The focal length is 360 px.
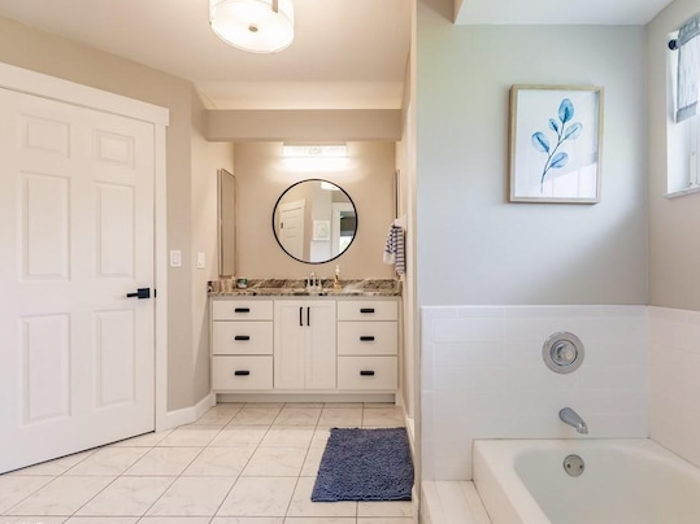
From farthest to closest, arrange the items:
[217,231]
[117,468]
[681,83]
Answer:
[217,231] → [117,468] → [681,83]

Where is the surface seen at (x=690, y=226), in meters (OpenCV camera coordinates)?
(1.25, -0.13, 1.25)

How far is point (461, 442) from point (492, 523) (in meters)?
0.31

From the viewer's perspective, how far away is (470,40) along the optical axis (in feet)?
4.92

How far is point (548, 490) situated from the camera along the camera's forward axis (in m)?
1.33

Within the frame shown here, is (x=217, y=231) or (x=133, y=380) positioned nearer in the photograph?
(x=133, y=380)

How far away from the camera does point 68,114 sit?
7.23 feet

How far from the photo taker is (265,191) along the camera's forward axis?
352 cm

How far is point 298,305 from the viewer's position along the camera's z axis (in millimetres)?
2875

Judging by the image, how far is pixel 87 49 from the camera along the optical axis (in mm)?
2277

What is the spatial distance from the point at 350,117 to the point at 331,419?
7.63ft

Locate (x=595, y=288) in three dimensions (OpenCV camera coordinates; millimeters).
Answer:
(1056, 114, 1480)

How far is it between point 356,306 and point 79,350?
69.5 inches

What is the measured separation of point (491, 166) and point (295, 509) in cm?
173

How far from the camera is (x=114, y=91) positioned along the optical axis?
7.74ft

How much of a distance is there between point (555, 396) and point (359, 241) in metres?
2.24

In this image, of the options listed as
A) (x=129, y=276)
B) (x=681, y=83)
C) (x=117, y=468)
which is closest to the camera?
(x=681, y=83)

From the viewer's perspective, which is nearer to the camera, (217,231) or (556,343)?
(556,343)

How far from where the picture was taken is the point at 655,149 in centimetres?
142

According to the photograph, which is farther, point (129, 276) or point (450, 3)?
point (129, 276)

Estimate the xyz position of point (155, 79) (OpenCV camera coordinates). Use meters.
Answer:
(-1.29, -1.21, 2.50)

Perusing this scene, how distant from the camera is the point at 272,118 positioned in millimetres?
2956

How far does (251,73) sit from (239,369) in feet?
7.11
